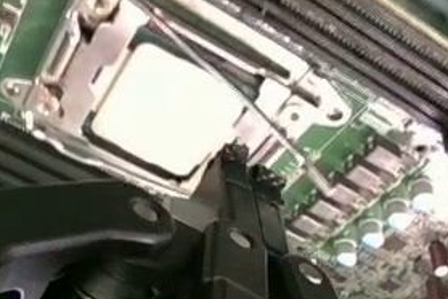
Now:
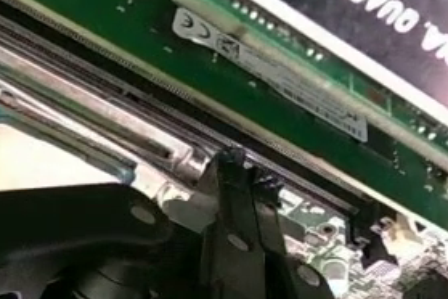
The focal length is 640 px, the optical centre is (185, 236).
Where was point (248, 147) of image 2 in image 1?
[364, 62]
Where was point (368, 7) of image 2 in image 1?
out of view
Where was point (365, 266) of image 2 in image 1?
out of view
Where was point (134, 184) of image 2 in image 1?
[256, 101]
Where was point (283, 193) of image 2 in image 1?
[384, 112]
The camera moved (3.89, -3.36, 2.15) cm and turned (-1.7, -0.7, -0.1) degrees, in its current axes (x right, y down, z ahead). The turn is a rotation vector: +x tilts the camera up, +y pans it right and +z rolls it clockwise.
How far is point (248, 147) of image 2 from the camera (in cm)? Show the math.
In image 1: (364, 62)
Lens distortion: small
With the camera's turn undone = (364, 62) rotated by (1.7, 0.7, 0.1) degrees = (374, 41)
Disparity in x = 374 − 248 = 126 px
Pixels from centre = 374 − 185 = 189 px
Depth = (focal length × move right − pixels from centre × move ahead) ÷ disparity = (640 × 3.89 − 189 × 2.15) ÷ 126 = (2489.6 − 406.35) ÷ 126 = 2083.25 ÷ 126 = 16.5 cm
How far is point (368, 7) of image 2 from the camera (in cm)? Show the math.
In image 1: out of view, so can't triangulate
Depth by eye ≈ 6.0 cm
